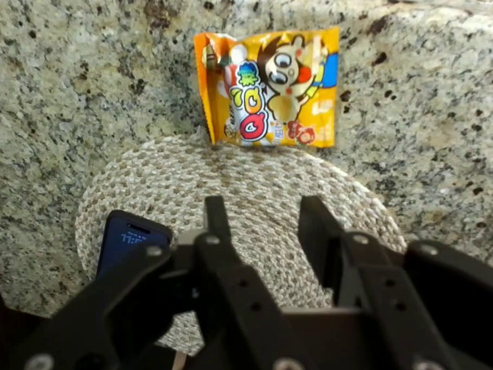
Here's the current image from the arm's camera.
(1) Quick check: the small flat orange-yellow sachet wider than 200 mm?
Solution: No.
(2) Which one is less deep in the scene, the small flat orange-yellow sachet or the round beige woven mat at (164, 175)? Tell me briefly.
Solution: The small flat orange-yellow sachet, I think.
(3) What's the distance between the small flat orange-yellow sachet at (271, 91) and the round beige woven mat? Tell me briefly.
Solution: approx 146 mm
